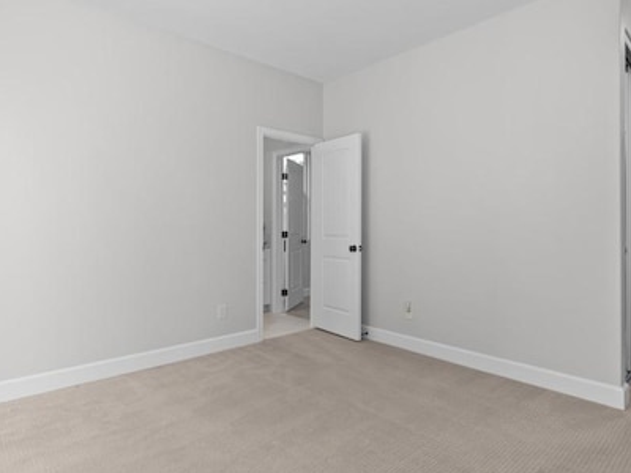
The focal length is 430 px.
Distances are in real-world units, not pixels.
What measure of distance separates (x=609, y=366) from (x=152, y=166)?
3.58 m

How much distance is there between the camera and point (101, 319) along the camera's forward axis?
332cm

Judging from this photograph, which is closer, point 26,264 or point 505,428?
point 505,428

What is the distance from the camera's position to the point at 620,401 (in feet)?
8.56

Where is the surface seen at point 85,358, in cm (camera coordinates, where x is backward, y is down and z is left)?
(-325, 88, 166)

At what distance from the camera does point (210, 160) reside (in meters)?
3.88

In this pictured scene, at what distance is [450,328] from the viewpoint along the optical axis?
3.60m

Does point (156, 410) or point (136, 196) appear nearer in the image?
point (156, 410)

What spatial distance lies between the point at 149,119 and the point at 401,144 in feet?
7.24

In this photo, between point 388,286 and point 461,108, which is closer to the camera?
point 461,108

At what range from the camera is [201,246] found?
384cm

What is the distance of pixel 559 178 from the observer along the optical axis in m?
2.91

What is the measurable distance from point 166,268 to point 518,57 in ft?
10.6

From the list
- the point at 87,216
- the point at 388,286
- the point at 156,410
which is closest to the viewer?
the point at 156,410

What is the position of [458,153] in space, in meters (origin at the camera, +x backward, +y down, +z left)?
(-3.53, -0.70, -1.20)

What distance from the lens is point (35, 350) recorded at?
9.96 feet

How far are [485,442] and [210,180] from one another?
2.91 m

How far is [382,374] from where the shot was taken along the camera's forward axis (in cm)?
331

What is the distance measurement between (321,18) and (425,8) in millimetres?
794

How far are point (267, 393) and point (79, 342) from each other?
1422 mm

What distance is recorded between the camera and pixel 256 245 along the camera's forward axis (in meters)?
4.24

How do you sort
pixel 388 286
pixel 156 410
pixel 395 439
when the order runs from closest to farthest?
pixel 395 439 < pixel 156 410 < pixel 388 286

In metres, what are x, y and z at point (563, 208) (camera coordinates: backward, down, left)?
(-2.89, -0.19, -1.72)
